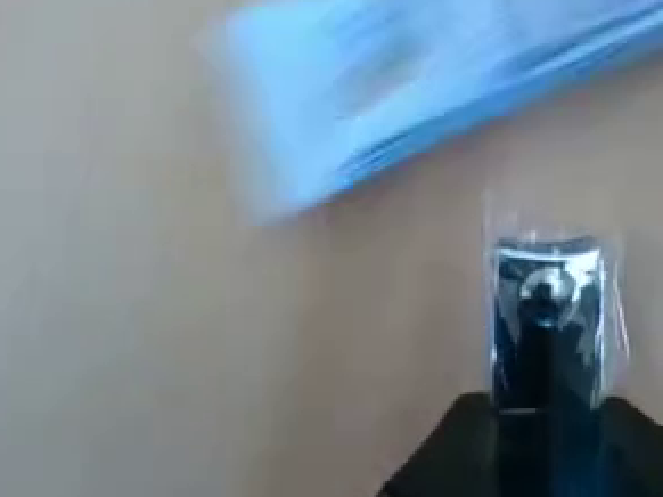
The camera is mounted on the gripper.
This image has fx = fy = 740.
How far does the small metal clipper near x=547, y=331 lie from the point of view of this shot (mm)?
Approximately 87 mm
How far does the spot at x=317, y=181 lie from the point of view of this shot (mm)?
Approximately 111 mm
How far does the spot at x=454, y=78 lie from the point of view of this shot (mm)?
Approximately 105 mm
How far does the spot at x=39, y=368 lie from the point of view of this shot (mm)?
Approximately 125 mm
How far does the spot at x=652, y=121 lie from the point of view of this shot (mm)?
Approximately 113 mm
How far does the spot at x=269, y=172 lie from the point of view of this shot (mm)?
Approximately 114 mm
